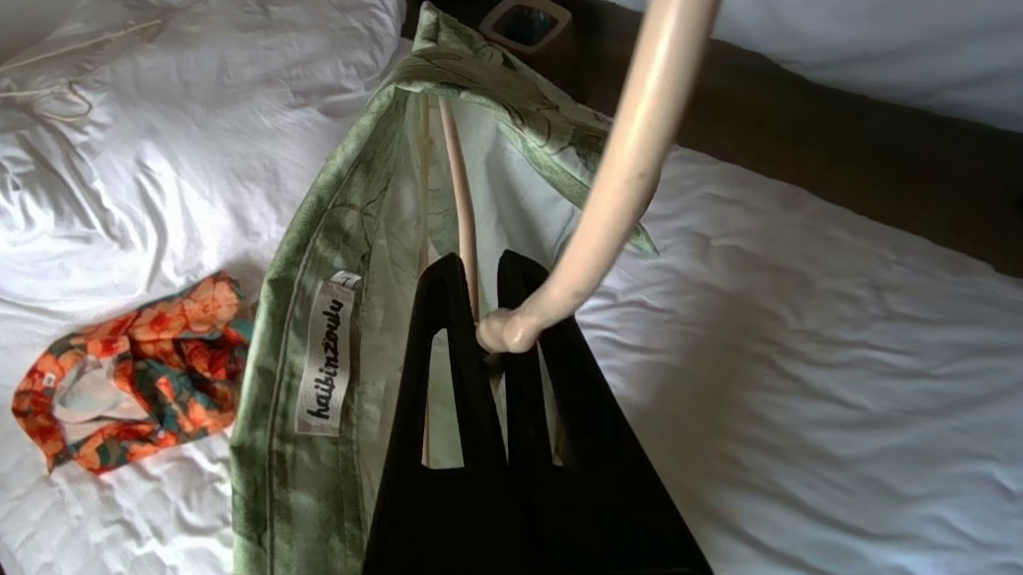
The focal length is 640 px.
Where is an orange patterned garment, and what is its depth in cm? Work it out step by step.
Location: (130, 384)
Endpoints: (114, 318), (167, 447)
Size in the image = sqrt((167 - 114)^2 + (447 - 318)^2) = 139 px
True size ≈ 22.4 cm
Depth = focal length * true size / size in the image = 640 * 22.4 / 139 = 103.1 cm
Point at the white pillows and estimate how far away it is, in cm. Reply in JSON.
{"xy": [91, 137], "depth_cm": 93.9}
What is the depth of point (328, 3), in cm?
113.4
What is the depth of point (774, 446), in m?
0.727
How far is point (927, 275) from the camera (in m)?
0.759
